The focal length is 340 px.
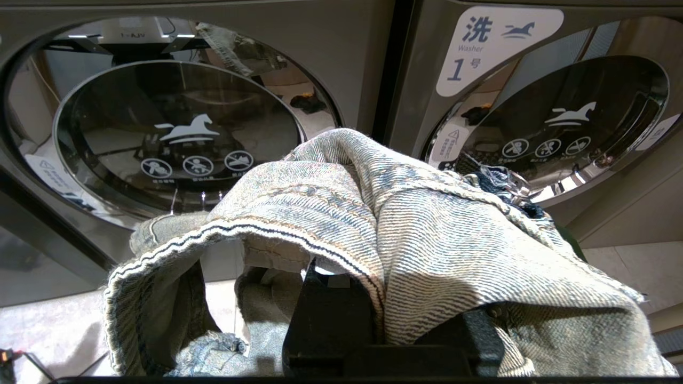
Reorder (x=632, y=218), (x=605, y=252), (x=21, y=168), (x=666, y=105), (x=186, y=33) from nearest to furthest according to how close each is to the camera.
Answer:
(x=186, y=33), (x=21, y=168), (x=666, y=105), (x=632, y=218), (x=605, y=252)

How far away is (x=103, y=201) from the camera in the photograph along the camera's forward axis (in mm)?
663

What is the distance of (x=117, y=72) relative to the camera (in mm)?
463

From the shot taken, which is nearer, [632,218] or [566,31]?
[566,31]

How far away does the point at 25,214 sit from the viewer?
71.7cm

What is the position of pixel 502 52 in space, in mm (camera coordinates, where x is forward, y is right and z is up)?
(503, 233, 205)

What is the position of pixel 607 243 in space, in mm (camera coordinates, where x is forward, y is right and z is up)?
(1188, 912, -174)

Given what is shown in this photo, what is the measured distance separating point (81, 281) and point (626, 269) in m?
1.710

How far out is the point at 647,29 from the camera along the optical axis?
1.641 feet

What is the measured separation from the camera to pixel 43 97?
1.546ft

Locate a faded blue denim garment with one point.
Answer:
(427,230)

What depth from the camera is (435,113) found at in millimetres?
600

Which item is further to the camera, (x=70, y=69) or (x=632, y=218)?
(x=632, y=218)

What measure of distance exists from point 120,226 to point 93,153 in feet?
0.759

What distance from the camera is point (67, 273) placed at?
91.2 centimetres

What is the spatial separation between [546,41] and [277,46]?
381 millimetres

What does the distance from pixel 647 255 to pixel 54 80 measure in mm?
1681

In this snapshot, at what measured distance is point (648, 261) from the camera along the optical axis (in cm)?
120.1
